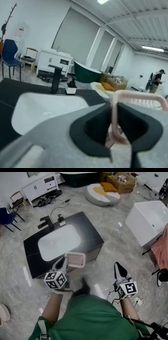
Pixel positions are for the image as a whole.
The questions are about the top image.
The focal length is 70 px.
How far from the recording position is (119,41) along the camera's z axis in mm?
3201

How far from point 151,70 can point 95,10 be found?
433.5 cm

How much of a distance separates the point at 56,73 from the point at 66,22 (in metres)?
2.76

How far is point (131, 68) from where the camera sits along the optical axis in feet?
13.53

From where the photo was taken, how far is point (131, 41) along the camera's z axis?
2.76 metres

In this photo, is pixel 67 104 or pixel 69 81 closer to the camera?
pixel 67 104

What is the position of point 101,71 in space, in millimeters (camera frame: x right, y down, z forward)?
(891, -658, 3636)

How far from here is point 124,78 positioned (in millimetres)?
2649

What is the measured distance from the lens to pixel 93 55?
120.96 inches

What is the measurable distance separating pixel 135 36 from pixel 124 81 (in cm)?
243.2

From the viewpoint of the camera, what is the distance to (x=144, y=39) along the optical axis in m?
2.12

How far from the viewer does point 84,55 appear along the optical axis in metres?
3.06

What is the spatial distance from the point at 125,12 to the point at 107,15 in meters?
0.85

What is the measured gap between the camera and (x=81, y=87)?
2.41 metres

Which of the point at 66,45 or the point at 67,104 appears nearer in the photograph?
the point at 67,104

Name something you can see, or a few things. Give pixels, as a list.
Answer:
- basin [46,111]

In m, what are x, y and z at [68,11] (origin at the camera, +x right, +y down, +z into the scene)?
(-0.835, -2.545, 1.944)

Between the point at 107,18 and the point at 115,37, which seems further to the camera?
the point at 115,37
